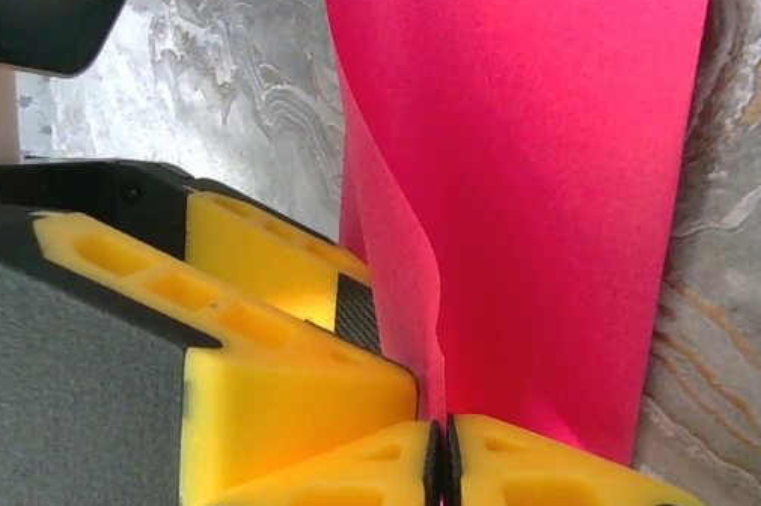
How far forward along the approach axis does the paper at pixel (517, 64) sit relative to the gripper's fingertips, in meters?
about 0.034m

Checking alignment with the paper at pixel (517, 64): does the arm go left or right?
right

